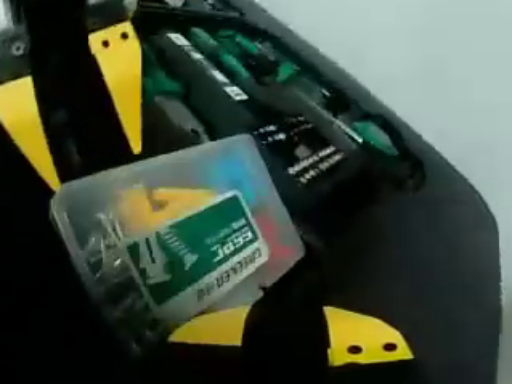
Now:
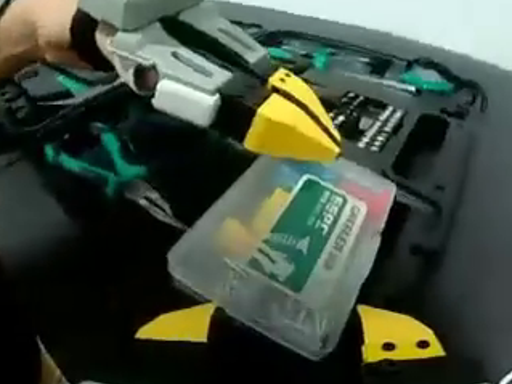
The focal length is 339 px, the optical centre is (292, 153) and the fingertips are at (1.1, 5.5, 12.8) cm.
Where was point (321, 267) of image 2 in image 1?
[193, 292]
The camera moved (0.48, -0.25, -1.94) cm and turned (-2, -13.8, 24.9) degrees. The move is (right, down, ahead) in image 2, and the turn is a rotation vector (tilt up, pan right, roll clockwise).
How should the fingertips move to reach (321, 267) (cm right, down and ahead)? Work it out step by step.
Match in image 1: (193, 292)
Lens distortion: too large to triangulate
Depth by eye: about 14.0 cm
Right of the camera: about 1.3 cm
Down from the camera: about 4.9 cm
Offset = (right, down, depth) - fingertips = (1.3, 4.9, 14.0) - (1.1, 5.5, 12.8) = (0.2, -0.6, 1.2) cm
Between the fingers? maybe
